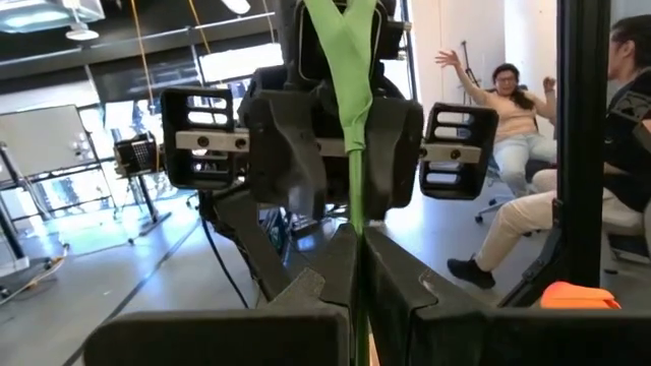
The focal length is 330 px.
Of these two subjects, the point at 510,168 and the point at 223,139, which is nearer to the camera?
the point at 223,139

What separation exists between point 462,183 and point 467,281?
2.024 meters

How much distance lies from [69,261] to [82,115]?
5.947 ft

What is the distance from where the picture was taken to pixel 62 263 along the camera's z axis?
3.740 metres

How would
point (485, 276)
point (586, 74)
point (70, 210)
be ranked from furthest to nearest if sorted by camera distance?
point (70, 210)
point (485, 276)
point (586, 74)

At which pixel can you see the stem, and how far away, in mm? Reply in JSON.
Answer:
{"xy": [356, 191], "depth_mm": 110}

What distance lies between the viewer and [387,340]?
75 millimetres

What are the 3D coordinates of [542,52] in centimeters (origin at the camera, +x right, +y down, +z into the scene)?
(205.6, -128.5, 313.3)

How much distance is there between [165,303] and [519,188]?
2.714 m

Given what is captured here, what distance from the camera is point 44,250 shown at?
3.883 m

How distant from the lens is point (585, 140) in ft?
1.137

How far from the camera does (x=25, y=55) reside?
400.9cm

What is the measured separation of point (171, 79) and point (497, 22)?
3.942 meters

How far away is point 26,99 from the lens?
4.119 m

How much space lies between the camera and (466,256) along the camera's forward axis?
7.600 feet

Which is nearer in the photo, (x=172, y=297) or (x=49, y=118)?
(x=172, y=297)

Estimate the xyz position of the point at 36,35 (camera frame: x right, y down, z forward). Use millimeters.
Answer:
(-3564, -1840, 3979)

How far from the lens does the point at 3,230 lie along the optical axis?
11.108ft
